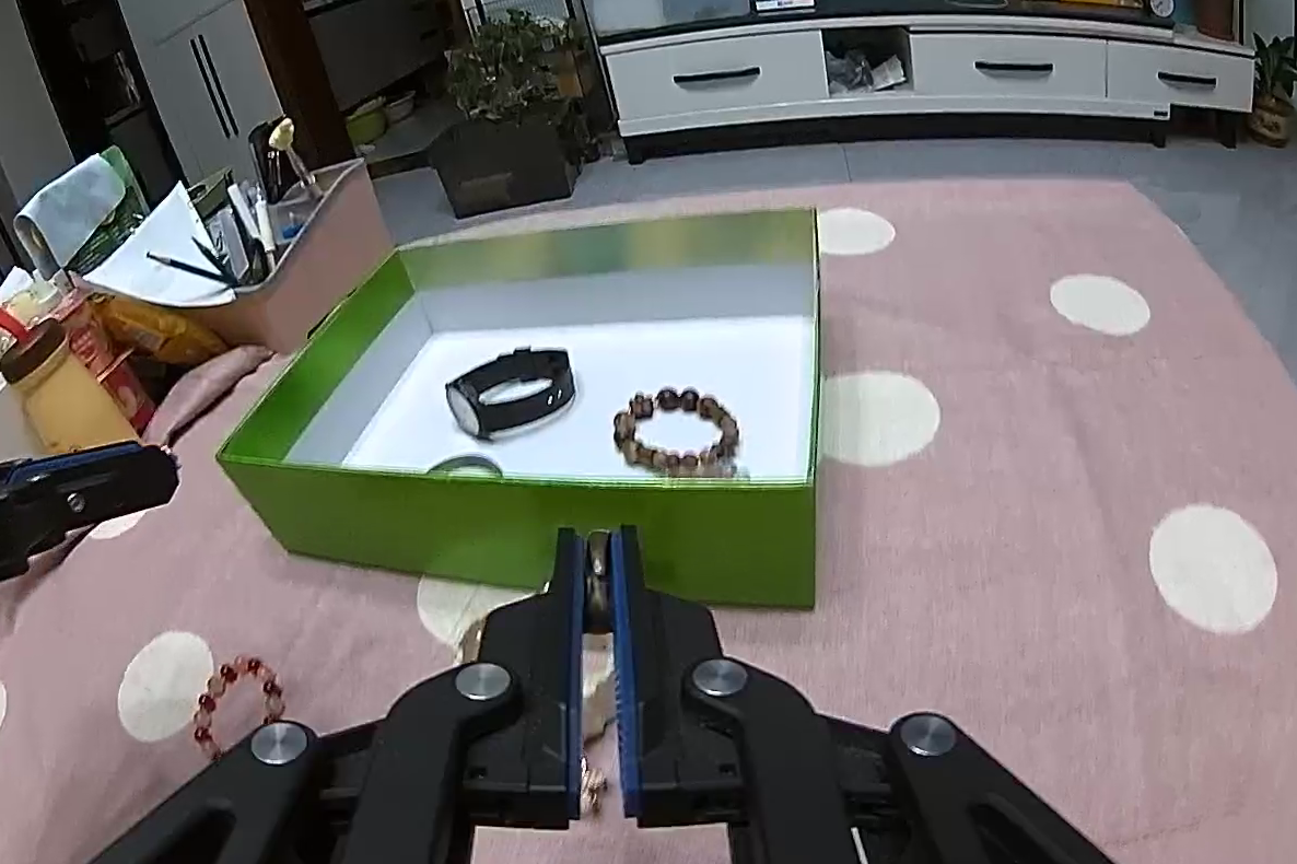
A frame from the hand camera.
If the green box at (716,541) were used as a stand-in for the size of the black watch, would that underestimate or overestimate the size of the black watch?
Answer: overestimate
Which would more easily pass through a narrow gap, the black watch or the green box at (716,541)?
Answer: the black watch
